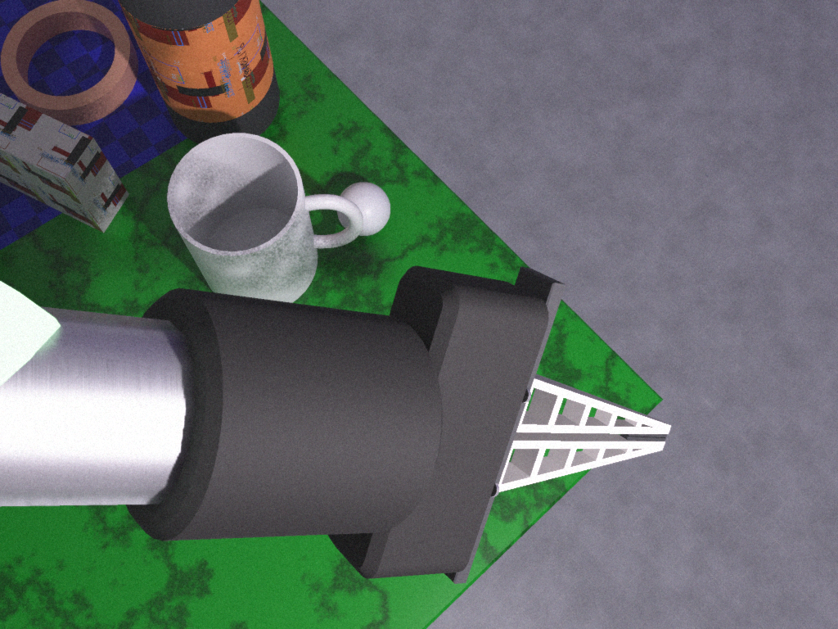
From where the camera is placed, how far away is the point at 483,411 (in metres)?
0.29

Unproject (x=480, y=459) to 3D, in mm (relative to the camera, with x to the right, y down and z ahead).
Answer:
(20, 46, 301)

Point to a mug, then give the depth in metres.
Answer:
(247,212), 0.717 metres

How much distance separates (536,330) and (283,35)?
54.9 cm

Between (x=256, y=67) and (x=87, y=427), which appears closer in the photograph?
(x=87, y=427)

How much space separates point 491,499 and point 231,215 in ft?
1.47

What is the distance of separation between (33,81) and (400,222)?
316mm

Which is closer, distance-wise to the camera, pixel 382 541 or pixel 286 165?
pixel 382 541

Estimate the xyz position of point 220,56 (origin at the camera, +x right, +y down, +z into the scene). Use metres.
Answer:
(-0.132, -0.171, 0.627)

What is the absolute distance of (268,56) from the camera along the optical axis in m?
0.69

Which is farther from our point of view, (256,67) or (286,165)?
(256,67)

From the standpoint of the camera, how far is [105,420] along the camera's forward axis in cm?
21.8

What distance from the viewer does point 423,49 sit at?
177.5 cm

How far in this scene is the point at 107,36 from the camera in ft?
2.50

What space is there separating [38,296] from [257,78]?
22.8 cm

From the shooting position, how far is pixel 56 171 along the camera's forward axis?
62.9 centimetres

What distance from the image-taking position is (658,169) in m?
1.71

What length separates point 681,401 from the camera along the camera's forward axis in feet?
5.16
